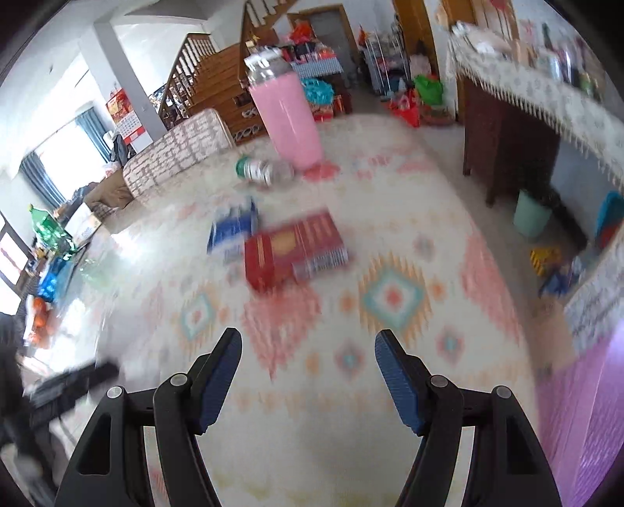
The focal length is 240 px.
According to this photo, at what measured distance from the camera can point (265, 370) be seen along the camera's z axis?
6.54 inches

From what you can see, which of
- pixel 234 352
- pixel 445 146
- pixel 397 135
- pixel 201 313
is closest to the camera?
pixel 234 352

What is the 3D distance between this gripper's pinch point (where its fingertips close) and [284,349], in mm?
53

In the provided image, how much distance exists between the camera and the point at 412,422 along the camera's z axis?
0.062m

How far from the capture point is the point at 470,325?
0.138 m

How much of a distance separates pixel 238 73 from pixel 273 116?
2.632 meters

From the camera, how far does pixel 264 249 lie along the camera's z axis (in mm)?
210

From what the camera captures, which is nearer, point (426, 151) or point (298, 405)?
point (298, 405)

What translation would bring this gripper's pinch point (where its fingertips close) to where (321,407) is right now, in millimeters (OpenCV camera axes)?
(8, 54, 9)

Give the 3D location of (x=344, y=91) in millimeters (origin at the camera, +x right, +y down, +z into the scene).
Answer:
(450, -2152, 2291)

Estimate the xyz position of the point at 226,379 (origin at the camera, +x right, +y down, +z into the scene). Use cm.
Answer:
(-3.4, 4.6, 8.9)

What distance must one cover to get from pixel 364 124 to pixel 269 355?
1.398 feet

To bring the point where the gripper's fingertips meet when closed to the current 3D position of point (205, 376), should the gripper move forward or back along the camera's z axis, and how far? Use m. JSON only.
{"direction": "back", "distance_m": 0.054}

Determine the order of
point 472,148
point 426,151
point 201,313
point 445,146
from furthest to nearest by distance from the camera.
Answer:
point 445,146 > point 472,148 > point 426,151 > point 201,313

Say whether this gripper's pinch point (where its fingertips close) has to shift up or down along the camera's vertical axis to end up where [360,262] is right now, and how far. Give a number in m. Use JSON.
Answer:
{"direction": "up", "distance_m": 0.042}

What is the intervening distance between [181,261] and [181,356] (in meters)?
0.141

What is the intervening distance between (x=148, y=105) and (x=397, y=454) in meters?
3.282

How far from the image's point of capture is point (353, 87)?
3.307 metres

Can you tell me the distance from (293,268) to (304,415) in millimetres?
111

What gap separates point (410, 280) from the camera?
0.575 ft

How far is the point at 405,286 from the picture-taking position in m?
0.174

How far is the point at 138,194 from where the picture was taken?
2.076 feet

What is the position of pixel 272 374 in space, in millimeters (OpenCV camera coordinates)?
(-26, 77, 163)

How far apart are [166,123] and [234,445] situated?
11.348 ft

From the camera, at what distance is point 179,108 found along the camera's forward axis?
2657 millimetres

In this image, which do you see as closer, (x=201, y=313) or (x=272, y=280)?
(x=272, y=280)

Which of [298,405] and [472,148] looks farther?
[472,148]
